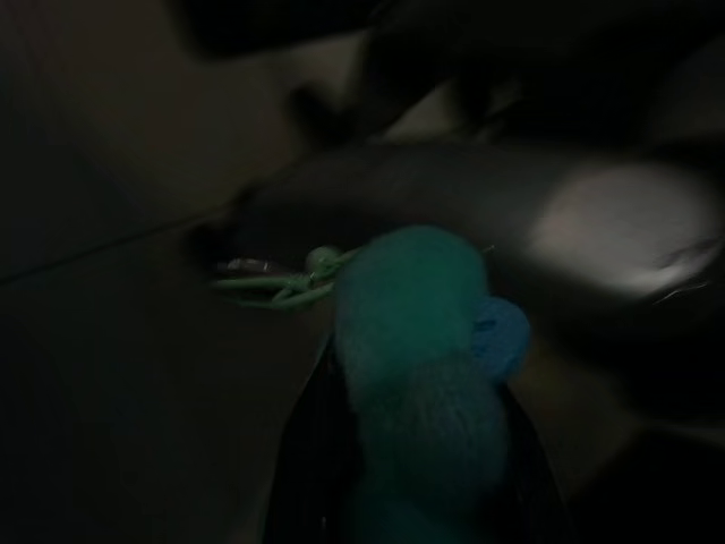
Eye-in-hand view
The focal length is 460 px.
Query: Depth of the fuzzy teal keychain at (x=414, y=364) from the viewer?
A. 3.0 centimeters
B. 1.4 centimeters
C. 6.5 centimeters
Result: C.
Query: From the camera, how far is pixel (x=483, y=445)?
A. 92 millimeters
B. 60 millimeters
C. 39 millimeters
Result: B.
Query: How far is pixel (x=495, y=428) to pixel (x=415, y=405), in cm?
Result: 1.1 centimeters
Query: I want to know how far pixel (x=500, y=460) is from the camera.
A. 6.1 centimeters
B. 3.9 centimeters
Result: A.
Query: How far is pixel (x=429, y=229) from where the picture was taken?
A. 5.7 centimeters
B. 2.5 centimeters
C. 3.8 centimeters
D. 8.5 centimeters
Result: D.
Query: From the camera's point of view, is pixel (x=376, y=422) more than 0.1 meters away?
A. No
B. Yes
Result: A.
